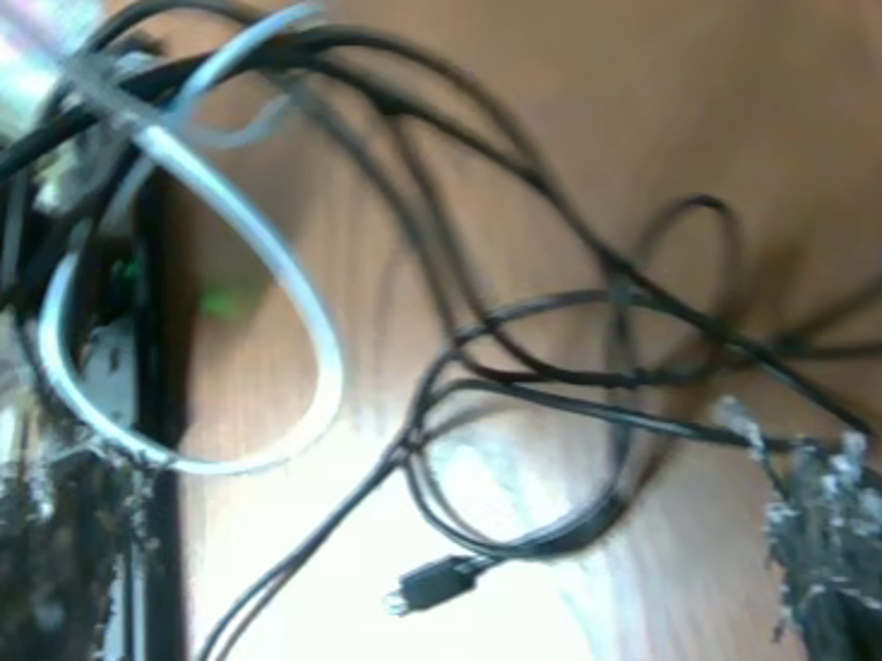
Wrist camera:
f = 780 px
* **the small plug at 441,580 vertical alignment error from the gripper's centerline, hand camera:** Down 19.3 centimetres.
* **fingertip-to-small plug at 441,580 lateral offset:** Right 0.3 centimetres.
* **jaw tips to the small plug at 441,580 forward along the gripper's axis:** 16.3 centimetres.
